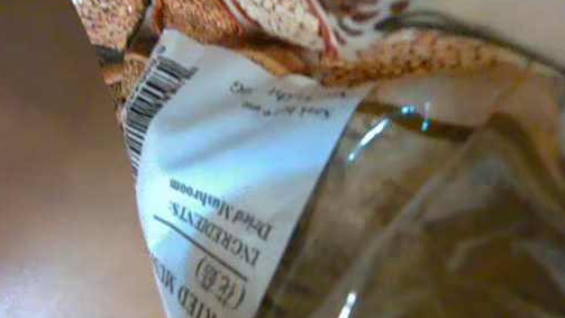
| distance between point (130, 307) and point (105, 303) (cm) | 1.7 |
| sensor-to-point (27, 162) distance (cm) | 23.0 |
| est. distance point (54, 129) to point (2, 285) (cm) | 10.7 |
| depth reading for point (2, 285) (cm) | 23.4 |
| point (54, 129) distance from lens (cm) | 23.0 |
